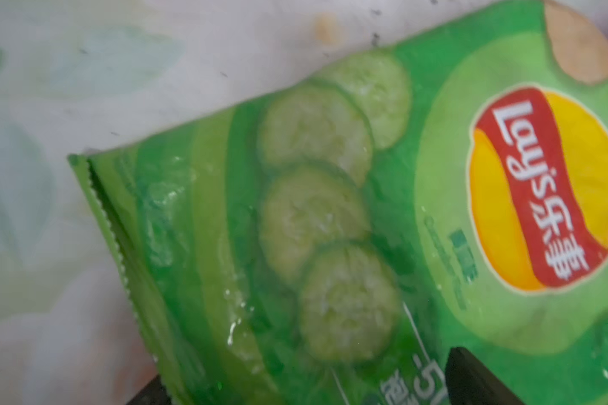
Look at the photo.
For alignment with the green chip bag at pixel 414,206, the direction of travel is right.
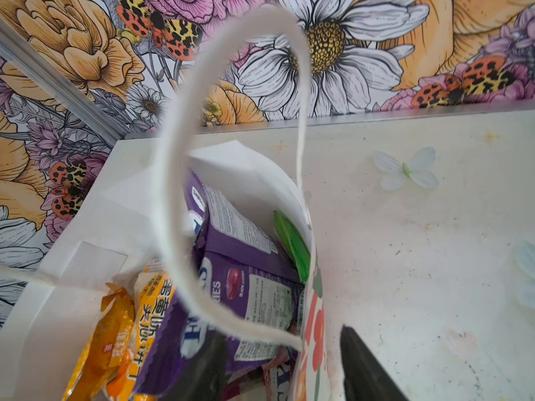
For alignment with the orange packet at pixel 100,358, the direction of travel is left.
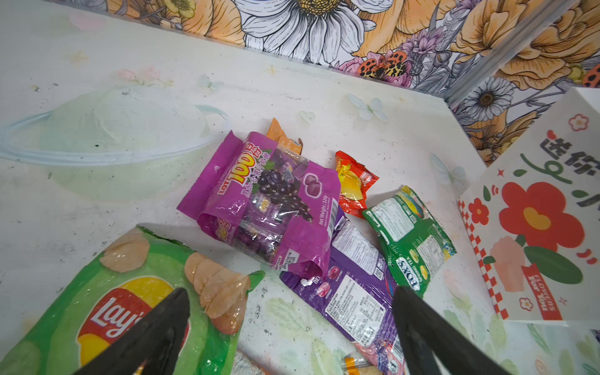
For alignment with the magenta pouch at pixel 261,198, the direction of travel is left.
